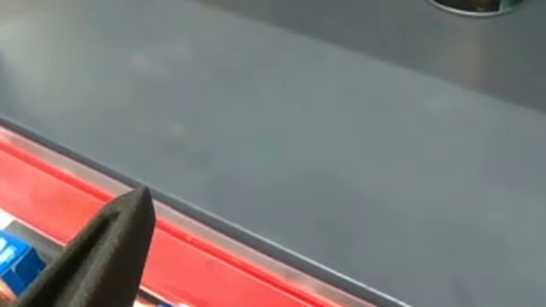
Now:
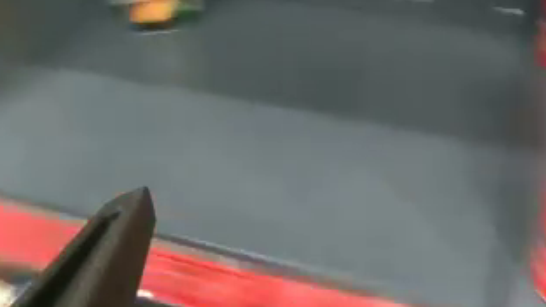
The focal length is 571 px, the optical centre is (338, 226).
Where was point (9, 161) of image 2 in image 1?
[318, 152]
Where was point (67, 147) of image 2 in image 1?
[396, 146]
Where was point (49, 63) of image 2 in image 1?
[341, 19]
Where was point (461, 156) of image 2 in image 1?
out of view
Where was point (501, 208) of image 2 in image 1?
out of view
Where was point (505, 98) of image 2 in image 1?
out of view
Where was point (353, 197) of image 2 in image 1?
out of view
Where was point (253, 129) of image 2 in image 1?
out of view
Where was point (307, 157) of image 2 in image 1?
out of view
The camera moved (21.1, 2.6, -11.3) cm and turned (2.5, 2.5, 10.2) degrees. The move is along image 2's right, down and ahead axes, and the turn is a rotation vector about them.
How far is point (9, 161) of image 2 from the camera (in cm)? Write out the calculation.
In image 1: (318, 152)
Lens distortion: small
Corrected for the turn = (318, 152) rotated by (-2.5, -2.5, -10.2) degrees = (283, 184)
Disparity in x = 283 − 9 = 274 px
Pixels from centre = 283 − 338 = -55 px
Depth = (focal length × move right − pixels from centre × move ahead) ÷ disparity = (571 × 21.1 − (-55) × (-11.3)) ÷ 274 = (12048.1 − 621.5) ÷ 274 = 11426.6 ÷ 274 = 41.7 cm
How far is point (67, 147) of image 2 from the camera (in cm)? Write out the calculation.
In image 1: (396, 146)
Lens distortion: small
Corrected for the turn = (396, 146) rotated by (-2.5, -2.5, -10.2) degrees = (358, 165)
Disparity in x = 358 − 67 = 291 px
Pixels from centre = 358 − 338 = 20 px
Depth = (focal length × move right − pixels from centre × move ahead) ÷ disparity = (571 × 21.1 − 20 × (-11.3)) ÷ 291 = (12048.1 − (-226)) ÷ 291 = 12274.1 ÷ 291 = 42.2 cm
